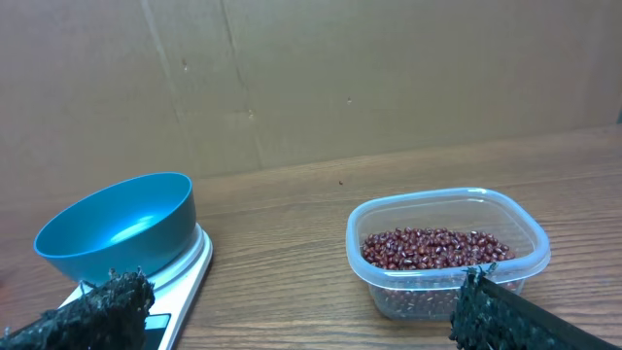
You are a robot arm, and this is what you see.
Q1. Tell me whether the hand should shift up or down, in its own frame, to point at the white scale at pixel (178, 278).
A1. down

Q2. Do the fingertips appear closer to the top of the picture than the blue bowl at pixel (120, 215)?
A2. no

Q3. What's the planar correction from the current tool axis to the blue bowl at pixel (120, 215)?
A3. 10.1 inches to the left, 6.1 inches down

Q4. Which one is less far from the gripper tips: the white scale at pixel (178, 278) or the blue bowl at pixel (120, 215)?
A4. the white scale

